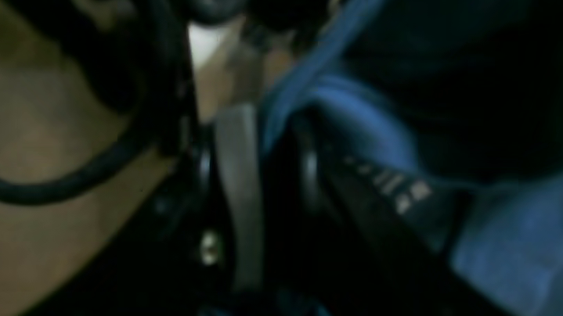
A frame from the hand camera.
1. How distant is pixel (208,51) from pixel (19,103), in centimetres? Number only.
109.8
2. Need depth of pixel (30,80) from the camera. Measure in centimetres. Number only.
114.8
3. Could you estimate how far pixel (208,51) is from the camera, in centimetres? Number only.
26.5
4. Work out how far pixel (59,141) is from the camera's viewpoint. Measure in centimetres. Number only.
110.3
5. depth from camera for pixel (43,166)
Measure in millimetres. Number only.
1091
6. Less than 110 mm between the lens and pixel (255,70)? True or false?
False
